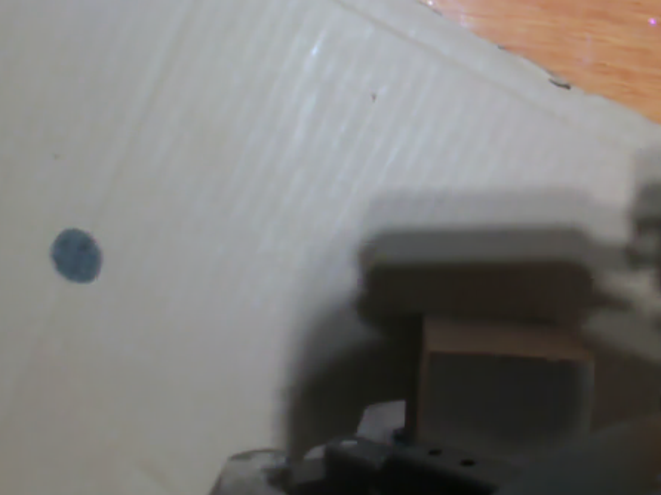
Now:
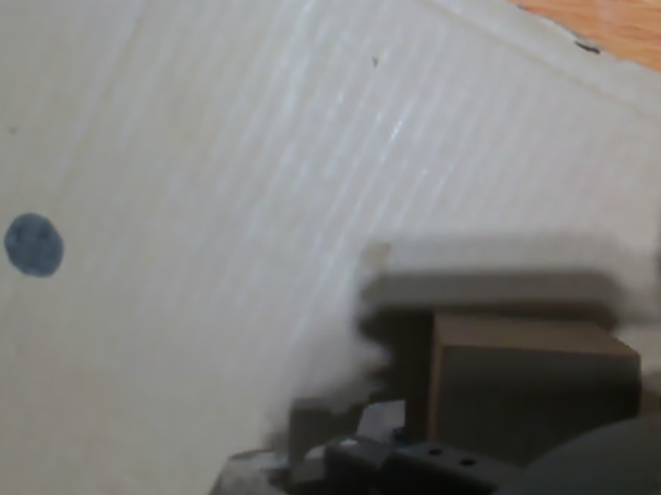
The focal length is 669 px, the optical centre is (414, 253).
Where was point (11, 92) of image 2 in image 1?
[52, 122]
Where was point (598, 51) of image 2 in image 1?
[568, 87]
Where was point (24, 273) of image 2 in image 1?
[68, 280]
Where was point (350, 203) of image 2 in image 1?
[352, 219]
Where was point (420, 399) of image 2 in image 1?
[412, 387]
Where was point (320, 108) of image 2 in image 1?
[325, 136]
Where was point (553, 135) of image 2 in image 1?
[529, 160]
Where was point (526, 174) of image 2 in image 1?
[506, 193]
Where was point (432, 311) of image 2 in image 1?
[421, 314]
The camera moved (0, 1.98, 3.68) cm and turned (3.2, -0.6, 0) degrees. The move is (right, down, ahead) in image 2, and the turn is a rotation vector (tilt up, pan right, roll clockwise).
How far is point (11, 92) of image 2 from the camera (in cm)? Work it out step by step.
Match in image 1: (52, 122)
Lens distortion: small
Without the rotation = (52, 122) rotated by (-3.2, 0.6, 0) degrees = (64, 161)
Shift in y = 161 - 92 = 69 px
Pixels from centre = 161 - 253 = -92 px
Depth = (focal length * move down - pixels from centre * move ahead) / shift = (669 * 1.98 - (-92) * 3.68) / 69 = (1324.62 - (-338.56)) / 69 = 1663.18 / 69 = 24.1 cm
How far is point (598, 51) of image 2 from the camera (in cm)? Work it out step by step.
Match in image 1: (568, 87)
Lens distortion: small
Without the rotation = (568, 87) rotated by (-3.2, 0.6, 0) degrees = (573, 126)
Shift in y = 126 - 51 = 75 px
Pixels from centre = 126 - 253 = -127 px
Depth = (focal length * move down - pixels from centre * move ahead) / shift = (669 * 1.98 - (-127) * 3.68) / 75 = (1324.62 - (-467.36)) / 75 = 1791.98 / 75 = 23.9 cm
